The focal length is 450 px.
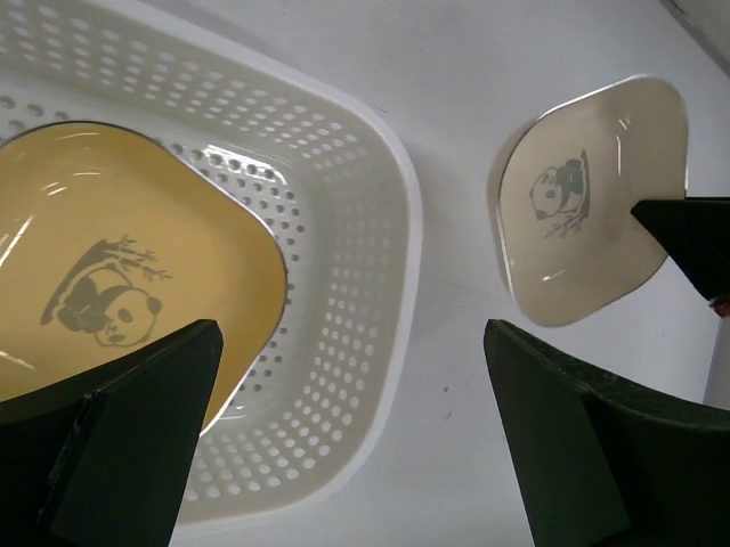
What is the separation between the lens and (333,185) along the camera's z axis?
30.9cm

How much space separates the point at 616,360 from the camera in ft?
1.838

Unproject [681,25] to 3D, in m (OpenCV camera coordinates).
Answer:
(0.396, -0.321, 0.558)

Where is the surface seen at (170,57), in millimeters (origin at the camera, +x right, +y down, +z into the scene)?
(-93, -105, 209)

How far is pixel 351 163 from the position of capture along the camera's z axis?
0.281m

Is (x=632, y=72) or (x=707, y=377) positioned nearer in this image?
(x=632, y=72)

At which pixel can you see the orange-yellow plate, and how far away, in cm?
(103,286), 22.4 cm

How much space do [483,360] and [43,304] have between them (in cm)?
35.4

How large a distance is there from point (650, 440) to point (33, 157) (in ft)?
0.760

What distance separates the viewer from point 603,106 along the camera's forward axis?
0.293m

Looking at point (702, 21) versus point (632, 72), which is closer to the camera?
point (632, 72)

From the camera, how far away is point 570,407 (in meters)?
0.089

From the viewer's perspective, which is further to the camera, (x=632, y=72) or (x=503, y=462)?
(x=632, y=72)

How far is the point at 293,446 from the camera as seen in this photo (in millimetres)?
287

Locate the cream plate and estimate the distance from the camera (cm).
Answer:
(587, 205), 31.8 cm

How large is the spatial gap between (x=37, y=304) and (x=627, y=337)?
612 mm

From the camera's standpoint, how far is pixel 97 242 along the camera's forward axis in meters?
0.219

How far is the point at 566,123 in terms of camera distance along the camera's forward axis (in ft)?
0.966

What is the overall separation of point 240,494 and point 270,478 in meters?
0.022
